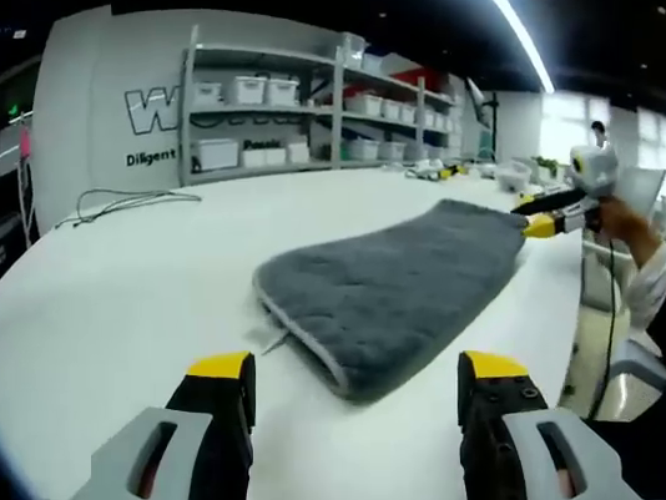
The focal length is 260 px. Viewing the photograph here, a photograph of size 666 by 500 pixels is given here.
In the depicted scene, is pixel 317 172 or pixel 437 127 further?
pixel 437 127

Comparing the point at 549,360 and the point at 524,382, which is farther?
the point at 549,360

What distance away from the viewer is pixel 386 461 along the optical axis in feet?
0.318

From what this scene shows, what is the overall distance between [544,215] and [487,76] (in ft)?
18.895

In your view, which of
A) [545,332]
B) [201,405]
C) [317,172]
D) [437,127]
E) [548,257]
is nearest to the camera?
[201,405]

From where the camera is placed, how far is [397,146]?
11.085 feet

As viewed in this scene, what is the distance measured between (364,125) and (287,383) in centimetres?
395.8

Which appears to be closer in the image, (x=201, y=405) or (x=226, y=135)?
(x=201, y=405)

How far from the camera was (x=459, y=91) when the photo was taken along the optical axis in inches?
171.52

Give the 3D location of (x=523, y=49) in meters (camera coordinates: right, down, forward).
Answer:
(2.922, -3.173, 2.419)

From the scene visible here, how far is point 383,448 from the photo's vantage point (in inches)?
4.12

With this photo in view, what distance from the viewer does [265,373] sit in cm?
15.5

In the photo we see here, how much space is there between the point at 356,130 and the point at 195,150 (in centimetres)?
228.6

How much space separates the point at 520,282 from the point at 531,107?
20.551 ft

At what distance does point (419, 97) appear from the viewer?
125.88 inches

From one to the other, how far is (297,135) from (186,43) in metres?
1.789

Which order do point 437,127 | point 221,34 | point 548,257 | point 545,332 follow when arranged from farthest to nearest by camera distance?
point 437,127
point 221,34
point 548,257
point 545,332

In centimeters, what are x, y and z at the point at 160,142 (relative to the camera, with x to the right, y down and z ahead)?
(-171.8, -101.5, 203.6)

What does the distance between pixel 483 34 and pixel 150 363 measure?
4.510 m

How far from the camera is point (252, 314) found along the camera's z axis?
215mm

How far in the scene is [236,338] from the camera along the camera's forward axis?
185 mm

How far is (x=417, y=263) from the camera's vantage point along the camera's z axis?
0.249m

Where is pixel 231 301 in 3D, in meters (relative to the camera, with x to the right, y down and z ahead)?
(-0.095, 0.048, 0.232)
